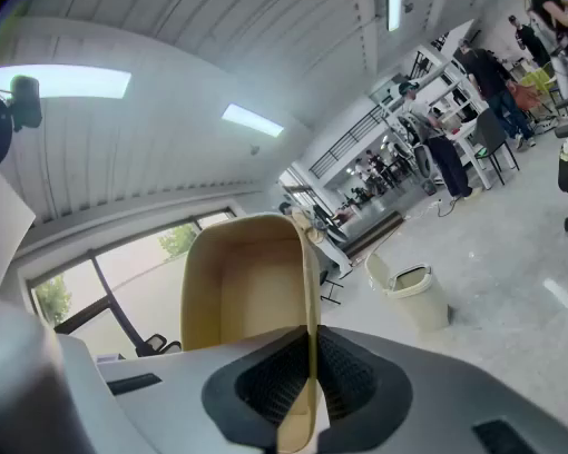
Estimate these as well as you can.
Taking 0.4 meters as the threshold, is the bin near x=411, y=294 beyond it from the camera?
Yes
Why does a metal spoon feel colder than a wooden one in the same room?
Metal conducts heat away from your hand faster than wood does.
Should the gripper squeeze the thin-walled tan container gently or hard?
Gently
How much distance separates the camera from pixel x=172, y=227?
2.46 meters
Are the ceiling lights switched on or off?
The ceiling lights are switched on.
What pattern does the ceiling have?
Long parallel ridges
